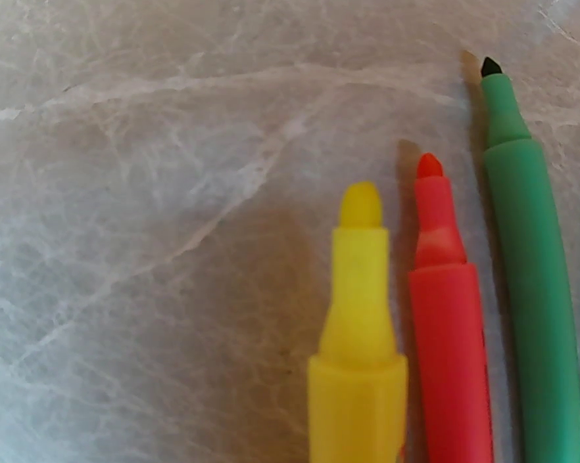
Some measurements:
The segment joining the point at (548, 132) and the uncapped yellow pen @ (354, 346) has a length of 8.9 cm.
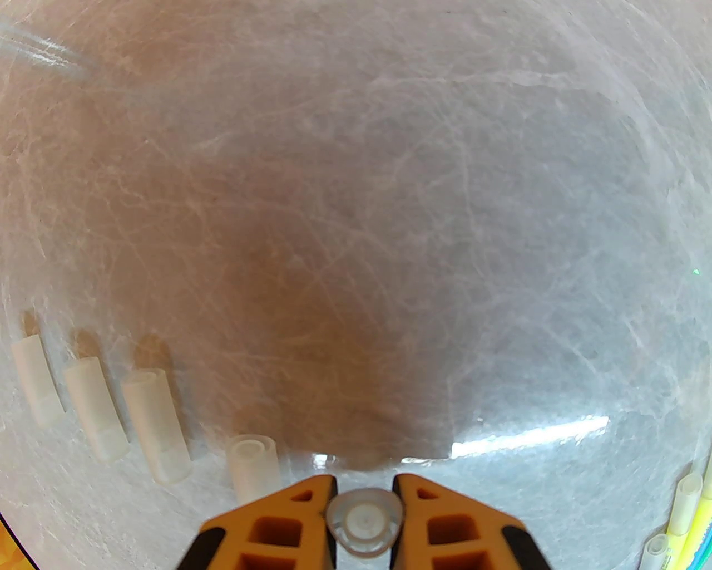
The segment joining the tabletop @ (389, 222) and the point at (364, 353) has a length of 3.4 cm.
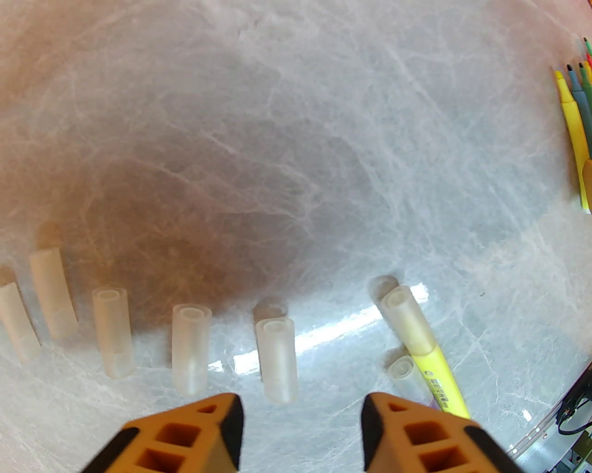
The segment joining the capped yellow highlighter @ (437, 379) and the point at (39, 290) has a length of 19.7 cm.
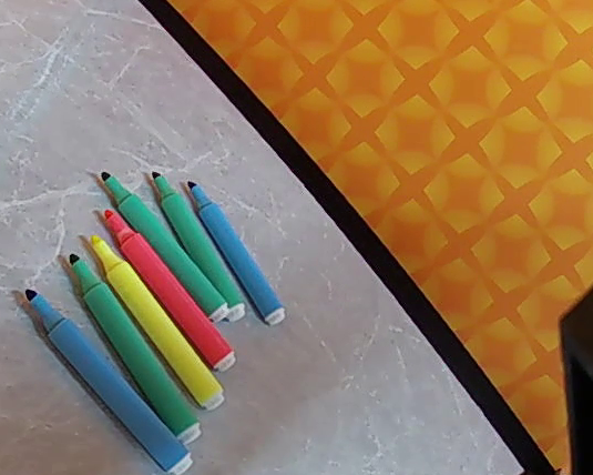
The segment joining the point at (58, 243) and the point at (68, 118) has a length of 12.7 cm.
